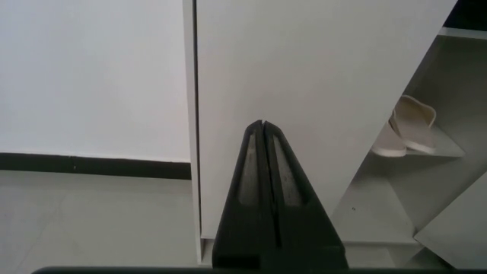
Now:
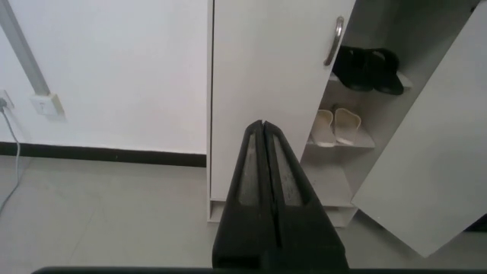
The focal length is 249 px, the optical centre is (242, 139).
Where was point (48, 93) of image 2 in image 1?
out of view
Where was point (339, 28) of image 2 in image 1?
out of view
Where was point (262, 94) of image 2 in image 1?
[294, 48]
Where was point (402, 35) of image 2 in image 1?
out of view
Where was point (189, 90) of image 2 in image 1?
[168, 68]
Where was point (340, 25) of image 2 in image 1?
out of view
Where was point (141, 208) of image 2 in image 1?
[99, 242]
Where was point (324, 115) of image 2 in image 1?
hidden
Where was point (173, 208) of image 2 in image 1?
[147, 243]
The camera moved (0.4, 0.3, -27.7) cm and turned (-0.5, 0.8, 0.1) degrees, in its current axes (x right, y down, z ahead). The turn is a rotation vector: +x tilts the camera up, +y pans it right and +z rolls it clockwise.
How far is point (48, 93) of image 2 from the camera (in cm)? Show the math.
Same point in image 1: out of view, so can't triangulate
Depth by eye ≈ 80.3 cm
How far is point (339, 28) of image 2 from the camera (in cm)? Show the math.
Same point in image 1: out of view, so can't triangulate
Depth by eye ≈ 42.9 cm
